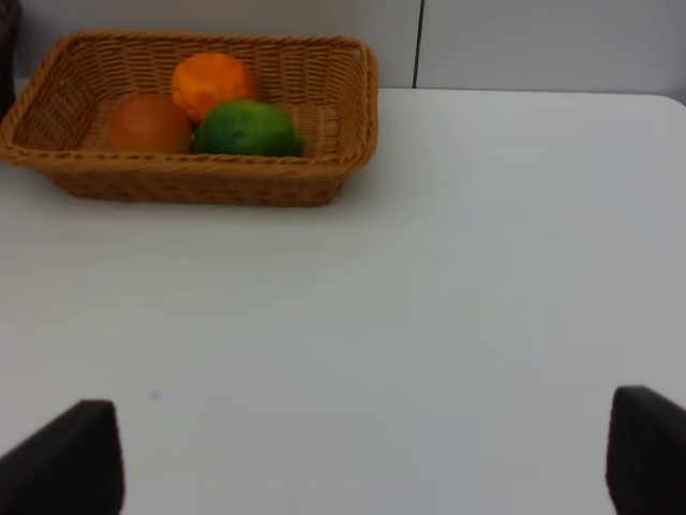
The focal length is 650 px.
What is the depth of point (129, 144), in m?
0.535
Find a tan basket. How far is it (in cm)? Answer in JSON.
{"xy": [323, 141], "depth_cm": 61.0}
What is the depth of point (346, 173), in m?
0.499
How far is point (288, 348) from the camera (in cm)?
45.9
